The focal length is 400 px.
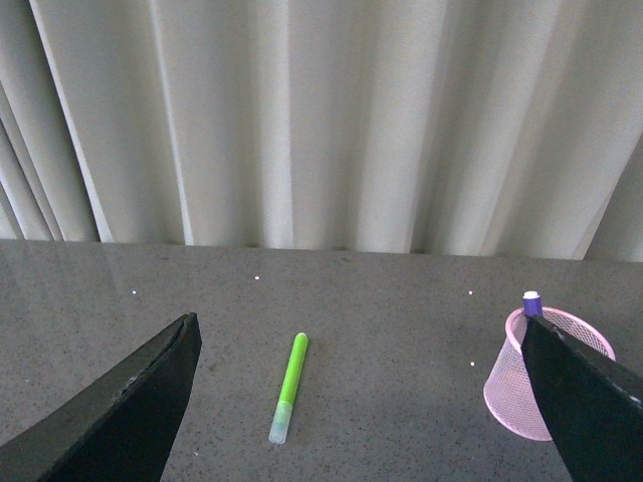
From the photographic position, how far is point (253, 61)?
0.52 m

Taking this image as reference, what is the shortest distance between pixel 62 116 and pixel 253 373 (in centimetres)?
43.7

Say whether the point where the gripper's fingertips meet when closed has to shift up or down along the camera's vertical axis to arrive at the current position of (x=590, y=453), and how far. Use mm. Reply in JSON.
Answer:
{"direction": "down", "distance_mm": 19}

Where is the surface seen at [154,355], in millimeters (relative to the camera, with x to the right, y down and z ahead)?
(-34, 22, 80)

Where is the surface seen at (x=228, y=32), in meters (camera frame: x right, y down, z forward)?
(-0.117, -0.269, 0.500)

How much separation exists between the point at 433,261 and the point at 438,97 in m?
0.25

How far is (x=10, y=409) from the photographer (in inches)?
15.15

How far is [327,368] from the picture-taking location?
44.6cm

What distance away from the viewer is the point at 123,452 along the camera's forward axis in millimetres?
69

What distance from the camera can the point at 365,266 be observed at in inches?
24.59

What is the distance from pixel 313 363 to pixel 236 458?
131mm

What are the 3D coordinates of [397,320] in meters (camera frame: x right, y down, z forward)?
(0.097, 0.095, 0.518)

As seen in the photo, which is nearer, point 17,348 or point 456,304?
point 17,348

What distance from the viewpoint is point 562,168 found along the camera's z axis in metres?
0.60

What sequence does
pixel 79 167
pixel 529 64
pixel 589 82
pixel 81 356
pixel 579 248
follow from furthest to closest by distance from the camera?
pixel 579 248
pixel 79 167
pixel 589 82
pixel 529 64
pixel 81 356

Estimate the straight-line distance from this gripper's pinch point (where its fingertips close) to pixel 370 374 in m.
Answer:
0.36

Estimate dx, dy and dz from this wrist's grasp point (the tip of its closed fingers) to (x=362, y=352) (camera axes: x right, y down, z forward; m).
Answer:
(0.038, 0.102, 0.366)

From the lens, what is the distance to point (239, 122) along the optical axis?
56.9cm

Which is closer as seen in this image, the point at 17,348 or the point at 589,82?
the point at 17,348

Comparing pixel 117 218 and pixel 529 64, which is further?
pixel 117 218

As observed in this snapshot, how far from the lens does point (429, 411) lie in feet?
1.32

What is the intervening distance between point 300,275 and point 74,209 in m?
0.37

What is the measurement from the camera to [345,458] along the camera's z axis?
0.36 metres

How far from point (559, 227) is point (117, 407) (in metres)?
0.72

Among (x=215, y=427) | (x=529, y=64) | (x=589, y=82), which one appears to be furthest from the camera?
(x=589, y=82)

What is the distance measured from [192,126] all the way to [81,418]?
0.53m

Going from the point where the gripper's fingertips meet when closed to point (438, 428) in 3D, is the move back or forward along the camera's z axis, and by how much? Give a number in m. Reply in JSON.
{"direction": "forward", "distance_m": 0.285}
